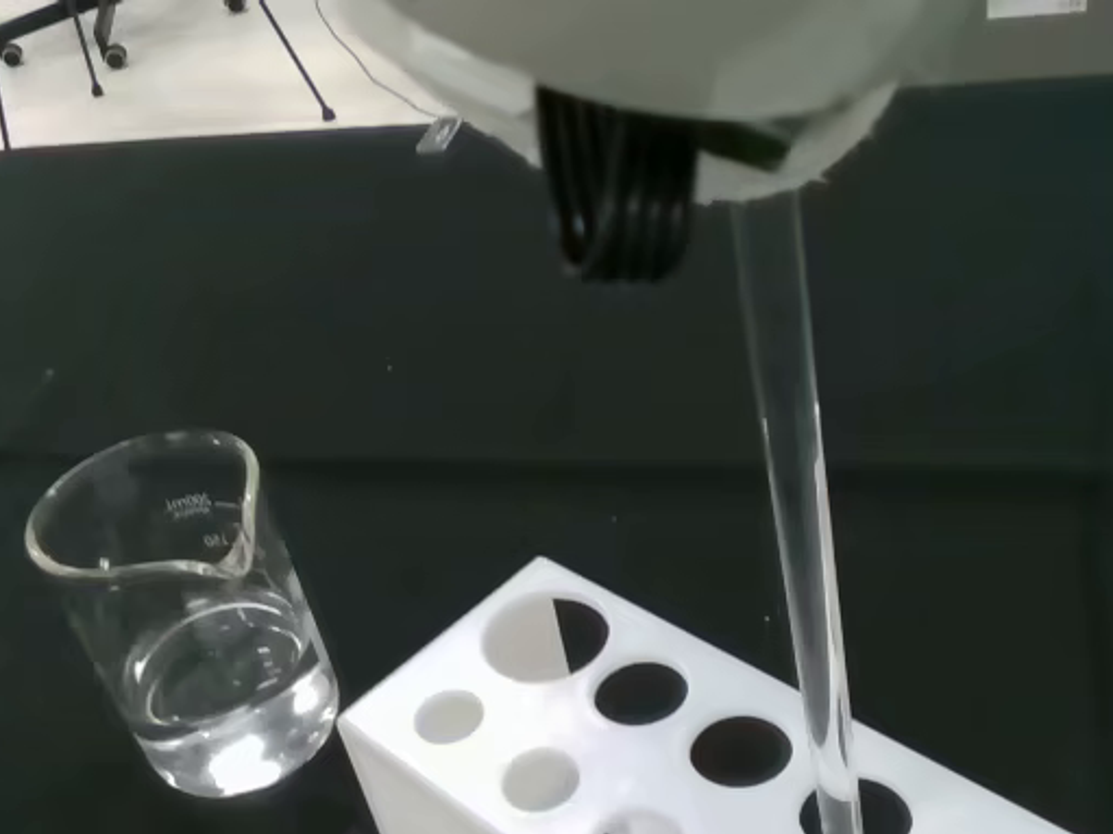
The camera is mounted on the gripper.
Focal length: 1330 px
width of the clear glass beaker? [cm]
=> That'd be about 6.3 cm.
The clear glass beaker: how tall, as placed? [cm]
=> It's 9.9 cm tall.
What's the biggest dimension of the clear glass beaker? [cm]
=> Estimated 11.5 cm.
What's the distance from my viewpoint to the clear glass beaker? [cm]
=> Estimated at 43.1 cm.
